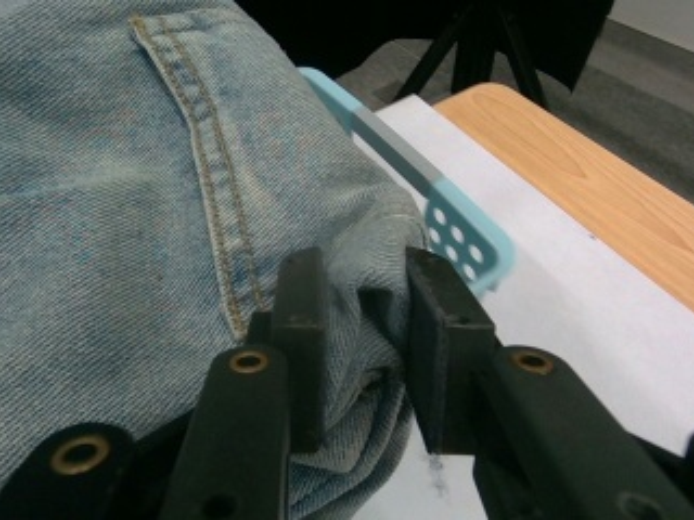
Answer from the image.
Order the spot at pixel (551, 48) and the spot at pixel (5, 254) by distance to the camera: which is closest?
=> The spot at pixel (5, 254)
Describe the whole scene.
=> A black two-fingered gripper reaches in from the bottom of the view, with faded blue denim bunched between its fingers. Behind the denim is a light blue and grey plastic object with round holes, resting on a white surface beside a wood-grain surface. A grey floor and dark furniture legs can be seen in the background.
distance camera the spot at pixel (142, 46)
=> 14.7 cm
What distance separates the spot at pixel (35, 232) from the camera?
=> 10.2 cm
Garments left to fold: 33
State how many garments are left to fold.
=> There are 33 garments left to fold.
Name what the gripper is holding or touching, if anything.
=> A fold of blue denim fabric.
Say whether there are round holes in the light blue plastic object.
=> Yes, there are.
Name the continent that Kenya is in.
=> Kenya is in Africa.
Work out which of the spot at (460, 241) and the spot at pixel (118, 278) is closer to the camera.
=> The spot at pixel (118, 278)
